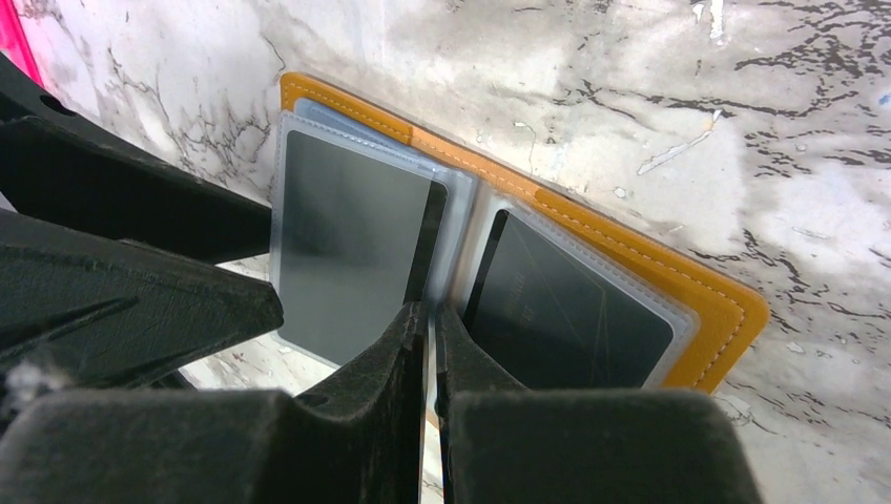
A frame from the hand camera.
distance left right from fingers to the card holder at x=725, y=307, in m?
Looks like 0.065 m right.

